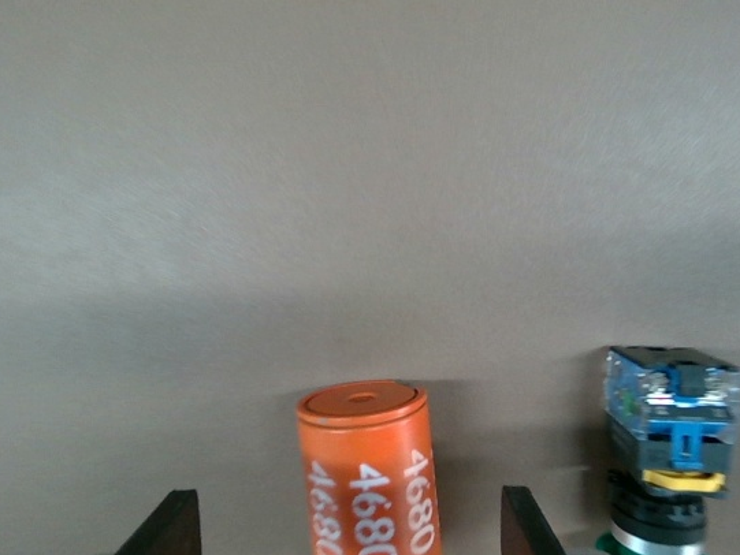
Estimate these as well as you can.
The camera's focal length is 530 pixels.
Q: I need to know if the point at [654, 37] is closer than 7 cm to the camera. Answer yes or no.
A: No.
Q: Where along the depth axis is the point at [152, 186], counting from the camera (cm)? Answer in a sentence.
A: It's about 20.5 cm away.
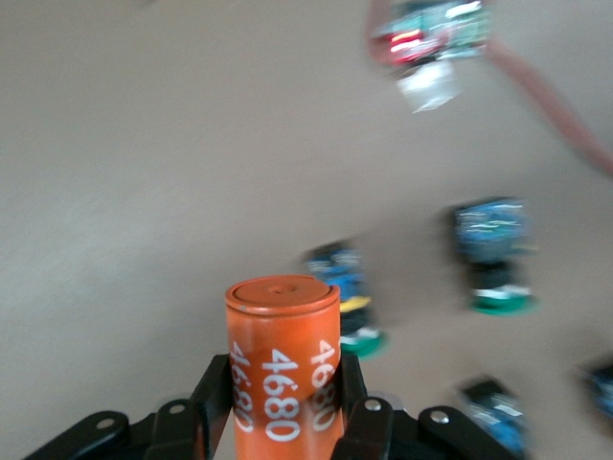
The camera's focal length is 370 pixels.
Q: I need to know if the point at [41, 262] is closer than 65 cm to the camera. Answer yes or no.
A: Yes.
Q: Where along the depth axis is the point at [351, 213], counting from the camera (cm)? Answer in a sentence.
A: It's about 26.6 cm away.
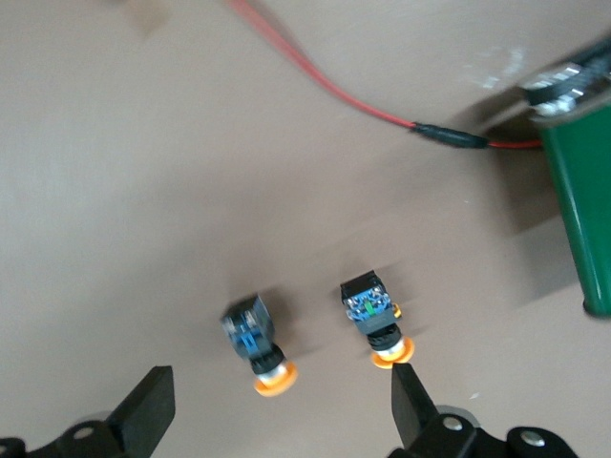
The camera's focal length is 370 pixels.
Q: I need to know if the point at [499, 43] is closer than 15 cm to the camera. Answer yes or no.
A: No.
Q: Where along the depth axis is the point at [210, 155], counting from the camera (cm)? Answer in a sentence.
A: It's about 27.9 cm away.
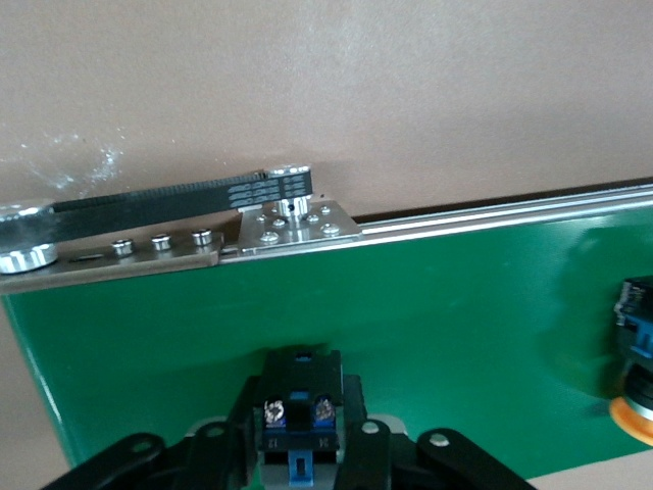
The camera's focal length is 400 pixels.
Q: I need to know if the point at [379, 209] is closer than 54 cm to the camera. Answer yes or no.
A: Yes.
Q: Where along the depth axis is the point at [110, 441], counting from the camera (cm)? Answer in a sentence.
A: It's about 16.4 cm away.
